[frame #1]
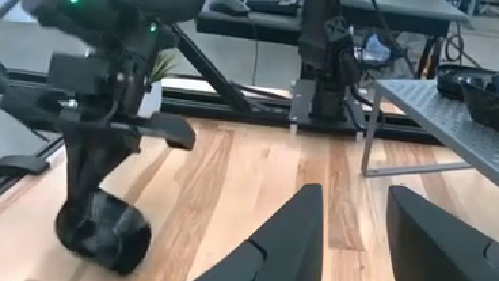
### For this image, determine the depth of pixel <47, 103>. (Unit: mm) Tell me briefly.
453 millimetres from the camera.

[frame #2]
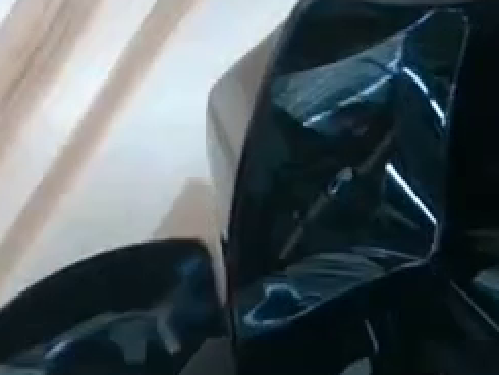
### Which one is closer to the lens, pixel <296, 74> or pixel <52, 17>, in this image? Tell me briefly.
Pixel <296, 74> is nearer.

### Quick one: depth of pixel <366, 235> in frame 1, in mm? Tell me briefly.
Roughly 477 millimetres.

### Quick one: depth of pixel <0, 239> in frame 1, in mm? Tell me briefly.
Pixel <0, 239> in frame 1 sits about 457 millimetres away.

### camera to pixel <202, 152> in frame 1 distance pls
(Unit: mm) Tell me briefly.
The camera is 634 millimetres from pixel <202, 152> in frame 1.

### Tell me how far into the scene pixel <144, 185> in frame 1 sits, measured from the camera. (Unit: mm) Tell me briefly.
553 millimetres from the camera.

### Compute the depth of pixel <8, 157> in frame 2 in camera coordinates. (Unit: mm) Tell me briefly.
Roughly 220 millimetres from the viewpoint.

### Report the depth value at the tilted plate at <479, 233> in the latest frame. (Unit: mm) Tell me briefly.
Maybe 102 millimetres.

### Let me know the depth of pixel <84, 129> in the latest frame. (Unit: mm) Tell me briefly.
It's roughly 224 millimetres from the lens.

